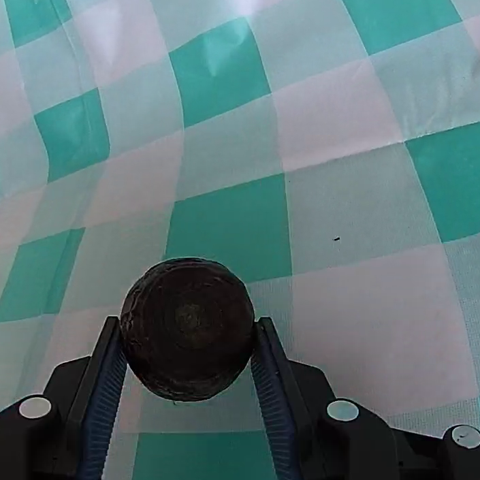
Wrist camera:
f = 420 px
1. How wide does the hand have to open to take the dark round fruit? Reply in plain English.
A gripper closing on the dark round fruit needs an opening of about 3.6 centimetres.
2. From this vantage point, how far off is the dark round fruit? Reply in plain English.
Looking through the camera, the dark round fruit is about 11.2 centimetres away.
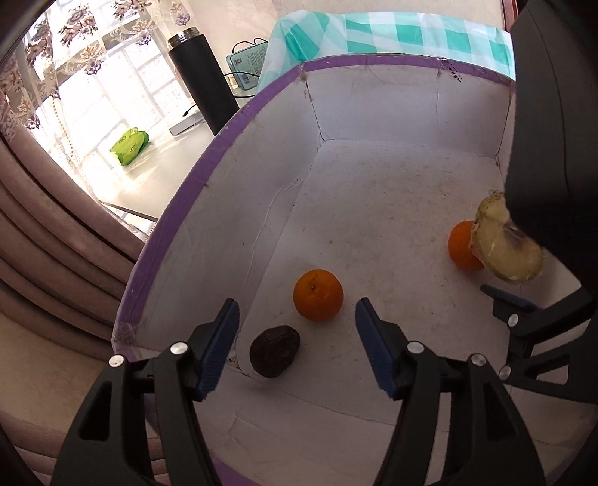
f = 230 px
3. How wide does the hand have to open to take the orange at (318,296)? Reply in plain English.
A gripper closing on the orange at (318,296) needs an opening of about 3.6 centimetres.
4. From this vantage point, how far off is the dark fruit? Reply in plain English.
Looking through the camera, the dark fruit is about 14.8 centimetres away.
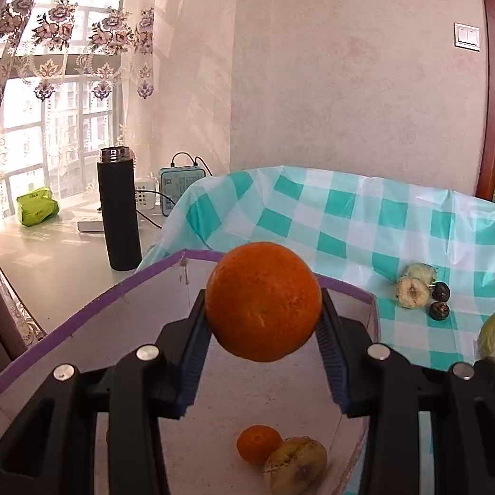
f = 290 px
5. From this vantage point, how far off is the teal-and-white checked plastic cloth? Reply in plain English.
Looking through the camera, the teal-and-white checked plastic cloth is about 56.9 centimetres away.
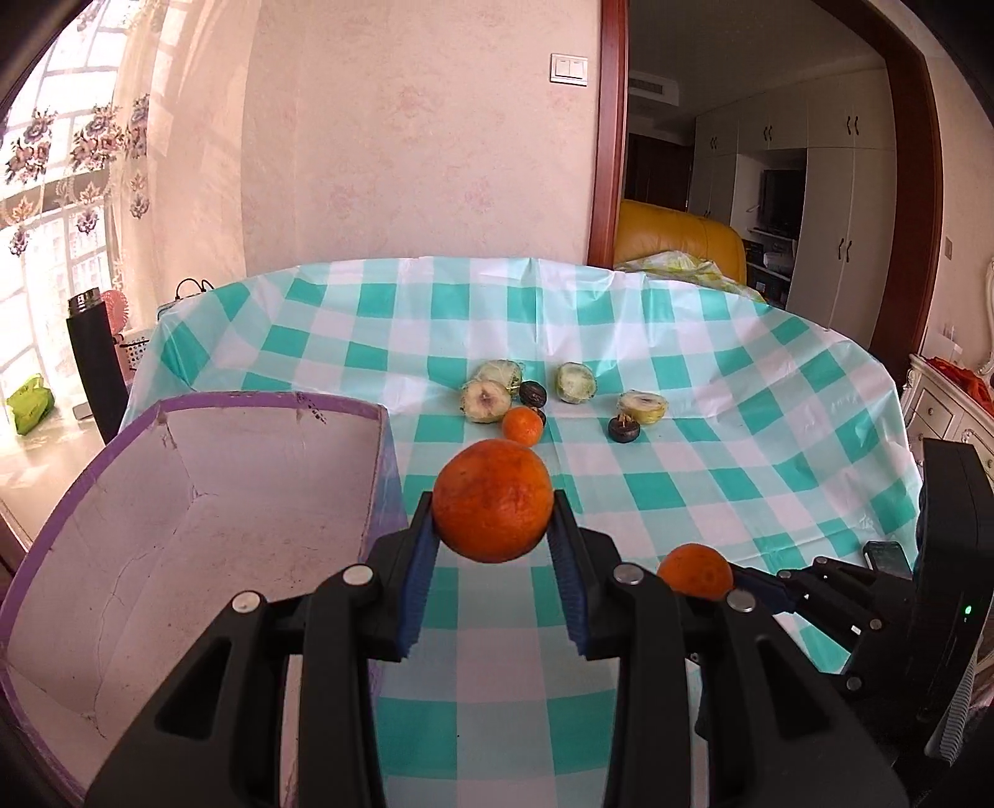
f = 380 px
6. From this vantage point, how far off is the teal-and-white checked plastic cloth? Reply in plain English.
Looking through the camera, the teal-and-white checked plastic cloth is about 41.4 centimetres away.
